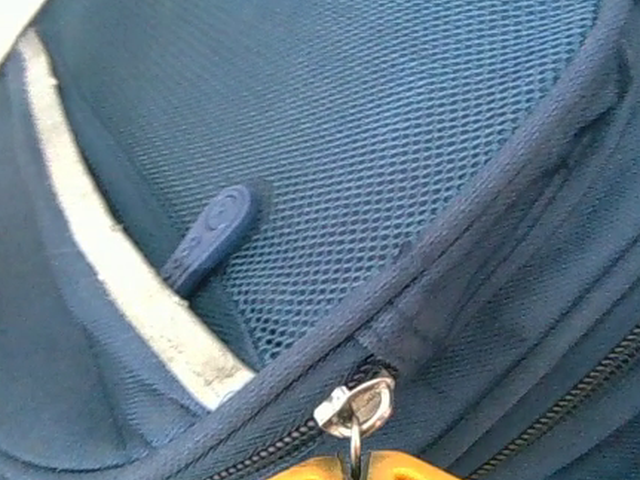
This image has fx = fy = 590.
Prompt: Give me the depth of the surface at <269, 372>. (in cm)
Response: ~9.3 centimetres

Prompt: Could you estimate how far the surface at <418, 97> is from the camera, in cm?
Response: ~11.0 centimetres

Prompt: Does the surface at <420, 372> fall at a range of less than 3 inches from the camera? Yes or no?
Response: No

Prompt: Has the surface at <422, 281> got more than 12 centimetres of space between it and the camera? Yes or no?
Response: No

